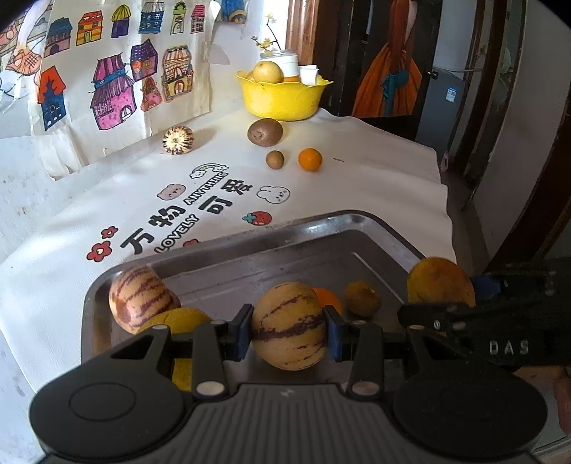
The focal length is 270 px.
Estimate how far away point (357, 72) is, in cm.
77.1
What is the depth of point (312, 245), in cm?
26.4
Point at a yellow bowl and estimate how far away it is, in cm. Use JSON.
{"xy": [284, 100], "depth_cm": 47.7}
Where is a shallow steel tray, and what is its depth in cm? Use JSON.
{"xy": [332, 250], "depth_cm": 26.1}
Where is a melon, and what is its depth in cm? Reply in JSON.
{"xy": [288, 324], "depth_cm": 12.1}
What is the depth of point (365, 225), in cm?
28.7
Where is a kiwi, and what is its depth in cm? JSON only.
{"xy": [266, 131], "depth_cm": 40.3}
